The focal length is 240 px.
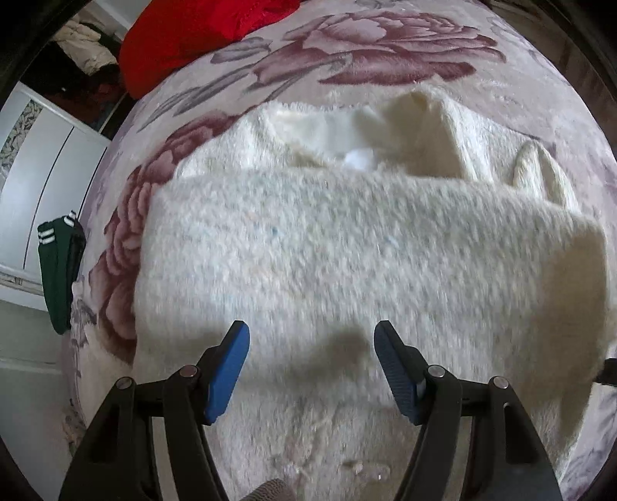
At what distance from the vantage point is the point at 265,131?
0.207 m

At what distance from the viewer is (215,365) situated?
78 millimetres

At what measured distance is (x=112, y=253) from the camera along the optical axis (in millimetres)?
311

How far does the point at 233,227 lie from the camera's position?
0.166 metres

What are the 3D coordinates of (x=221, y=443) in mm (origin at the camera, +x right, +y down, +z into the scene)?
(-75, 151, 145)

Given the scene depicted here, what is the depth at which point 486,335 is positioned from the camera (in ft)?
0.368

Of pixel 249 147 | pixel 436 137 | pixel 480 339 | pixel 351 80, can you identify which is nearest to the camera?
pixel 480 339

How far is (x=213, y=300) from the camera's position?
15.7 centimetres

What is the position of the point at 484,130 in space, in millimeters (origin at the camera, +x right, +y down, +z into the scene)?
(173, -133, 159)

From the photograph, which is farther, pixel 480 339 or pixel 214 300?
pixel 214 300

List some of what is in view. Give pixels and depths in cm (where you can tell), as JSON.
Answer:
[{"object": "fluffy cream sweater", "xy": [347, 254], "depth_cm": 14.6}, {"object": "red garment", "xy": [193, 39]}, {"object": "white cabinet", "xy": [39, 174]}, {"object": "floral blanket", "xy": [386, 66], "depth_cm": 23.6}]

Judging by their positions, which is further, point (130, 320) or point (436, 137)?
point (130, 320)

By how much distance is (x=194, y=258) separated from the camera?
0.166m

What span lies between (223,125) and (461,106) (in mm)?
320

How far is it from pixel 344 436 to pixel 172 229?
21.1cm

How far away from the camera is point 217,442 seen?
0.477ft

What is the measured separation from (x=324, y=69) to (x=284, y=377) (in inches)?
15.46

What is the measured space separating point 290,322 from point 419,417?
9.8cm
